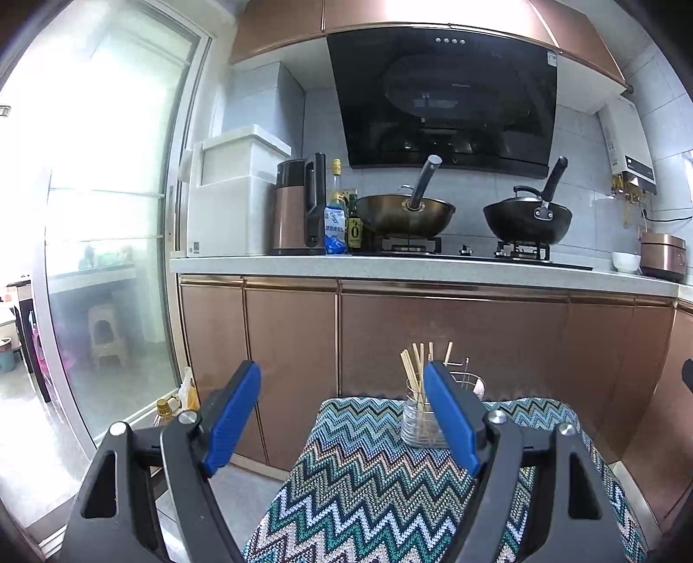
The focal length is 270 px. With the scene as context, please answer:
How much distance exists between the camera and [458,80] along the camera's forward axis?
614mm

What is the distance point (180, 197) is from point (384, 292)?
2.794ft

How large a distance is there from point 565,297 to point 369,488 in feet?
1.911

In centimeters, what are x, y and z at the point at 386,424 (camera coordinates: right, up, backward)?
(9.3, -28.2, -51.1)

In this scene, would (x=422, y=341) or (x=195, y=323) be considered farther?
(x=195, y=323)

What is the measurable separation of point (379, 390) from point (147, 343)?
0.884 m

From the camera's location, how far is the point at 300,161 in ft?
2.061

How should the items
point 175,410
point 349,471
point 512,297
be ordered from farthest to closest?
1. point 175,410
2. point 512,297
3. point 349,471

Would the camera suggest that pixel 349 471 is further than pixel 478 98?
No

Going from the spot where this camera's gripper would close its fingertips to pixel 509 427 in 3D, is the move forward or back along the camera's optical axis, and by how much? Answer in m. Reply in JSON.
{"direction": "back", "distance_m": 0.065}

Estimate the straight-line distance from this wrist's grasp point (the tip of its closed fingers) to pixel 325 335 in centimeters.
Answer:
50.5

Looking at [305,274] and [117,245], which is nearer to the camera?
[305,274]

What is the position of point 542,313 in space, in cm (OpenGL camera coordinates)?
(46.2, -5.1, -48.8)

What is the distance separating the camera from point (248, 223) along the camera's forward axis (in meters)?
0.635

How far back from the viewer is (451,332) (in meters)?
0.553

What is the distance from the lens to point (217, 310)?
70.3 centimetres

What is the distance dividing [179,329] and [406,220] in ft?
2.904

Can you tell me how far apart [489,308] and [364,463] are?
0.408 m

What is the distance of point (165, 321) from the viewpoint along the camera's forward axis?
36.16 inches

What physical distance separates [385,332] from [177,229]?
2.783ft

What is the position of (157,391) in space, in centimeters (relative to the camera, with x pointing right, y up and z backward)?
(-77.7, -41.9, -85.7)

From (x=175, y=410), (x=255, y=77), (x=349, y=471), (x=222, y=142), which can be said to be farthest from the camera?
(x=255, y=77)

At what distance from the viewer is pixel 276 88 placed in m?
0.799

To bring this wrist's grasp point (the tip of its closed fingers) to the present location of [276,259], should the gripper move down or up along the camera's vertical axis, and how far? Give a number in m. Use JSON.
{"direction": "up", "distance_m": 0.112}

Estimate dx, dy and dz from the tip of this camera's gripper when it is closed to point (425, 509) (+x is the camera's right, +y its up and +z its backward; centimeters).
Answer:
(12.3, -28.9, -15.1)

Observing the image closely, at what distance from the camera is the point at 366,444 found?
45.1 cm

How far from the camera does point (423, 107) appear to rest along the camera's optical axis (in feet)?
2.327
